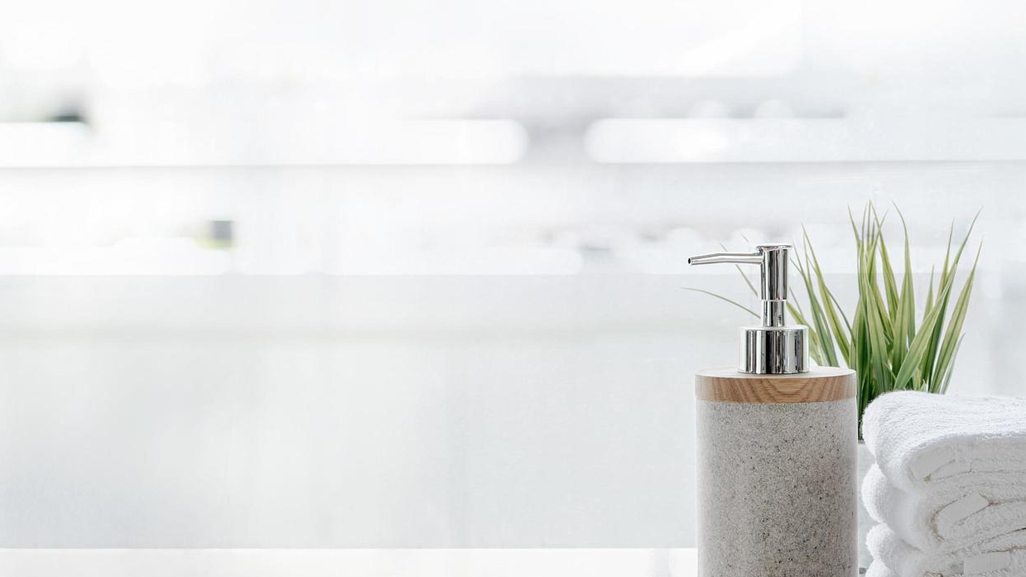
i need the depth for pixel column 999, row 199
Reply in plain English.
About 135.9 centimeters from the camera.
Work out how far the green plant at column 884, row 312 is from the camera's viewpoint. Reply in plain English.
Maybe 101.6 centimeters.
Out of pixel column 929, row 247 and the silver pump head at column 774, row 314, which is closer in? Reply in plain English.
The silver pump head at column 774, row 314 is closest.
